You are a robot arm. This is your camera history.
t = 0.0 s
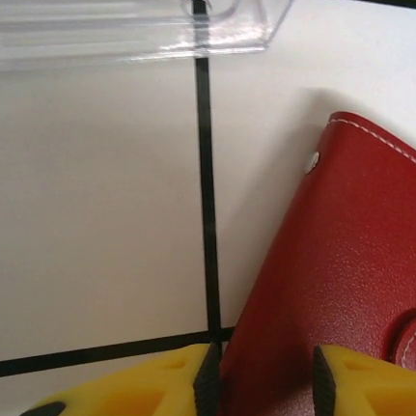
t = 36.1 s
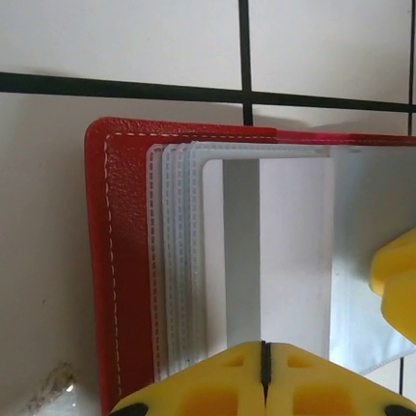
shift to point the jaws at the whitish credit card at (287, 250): 0.7 cm to the right and 1.1 cm up
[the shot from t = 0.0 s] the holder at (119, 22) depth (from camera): 9.5 cm
